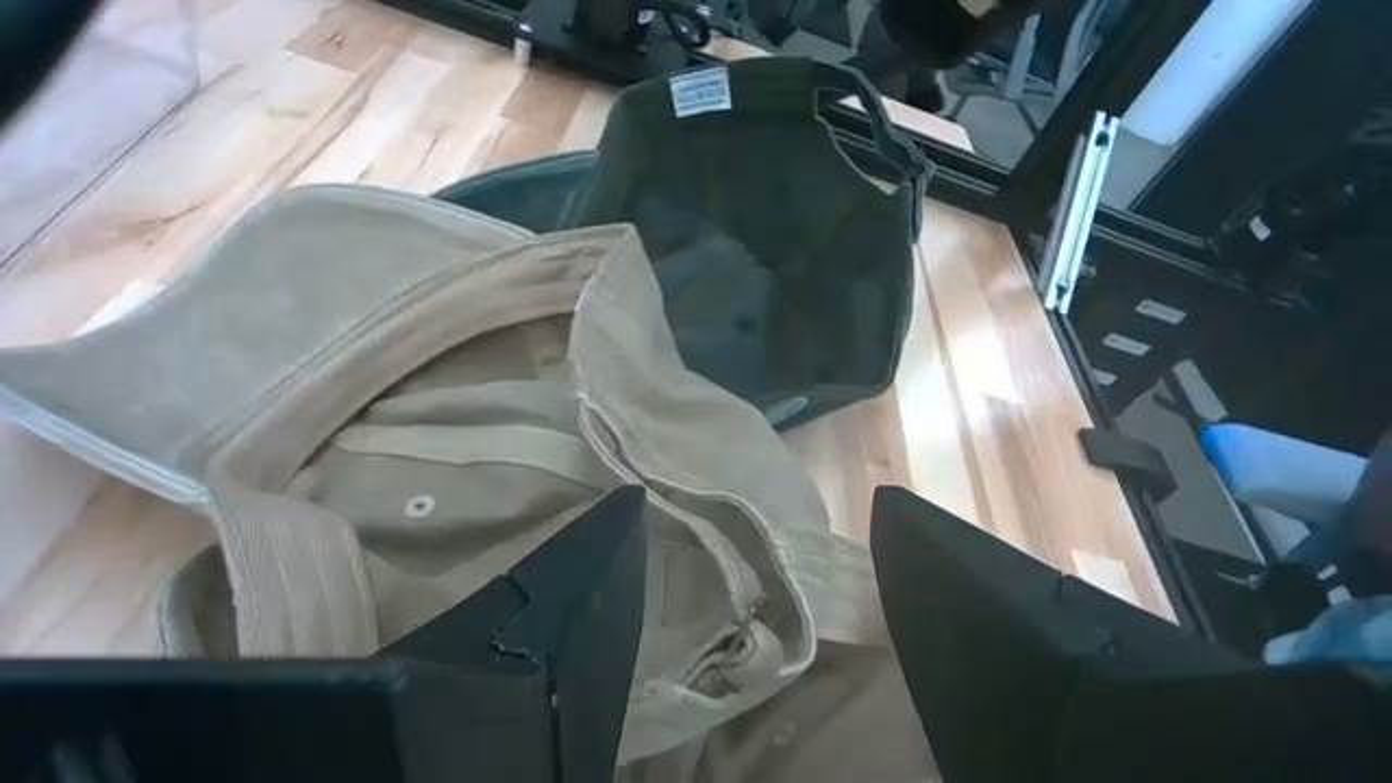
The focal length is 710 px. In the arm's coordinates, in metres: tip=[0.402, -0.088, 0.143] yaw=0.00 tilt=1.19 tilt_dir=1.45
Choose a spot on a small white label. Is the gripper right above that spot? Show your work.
Small white label: at (699, 88)
Where the gripper would land: (651, 721)
Error right in the image ≈ 0.002 m
Error up in the image ≈ 0.318 m
Image right, in the arm's axes = (cos(yaw), sin(yaw)) = (cos(0.00), sin(0.00)) = (1.000, 0.000)
Image up, in the arm's axes = (-sin(yaw), cos(yaw)) = (0.000, 1.000)
Move = error right × image right + error up × image up = 0.002 × (1.000, 0.000) + 0.318 × (0.000, 1.000) = (0.002, 0.318) m
New position = tip + move = (0.402, -0.088) + (0.002, 0.318) = (0.404, 0.230) m
Length of the move = √(0.002² + 0.318²) = 0.318 m
Lined up (within 0.02 m)? 0.318 ≥ 0.02, so no
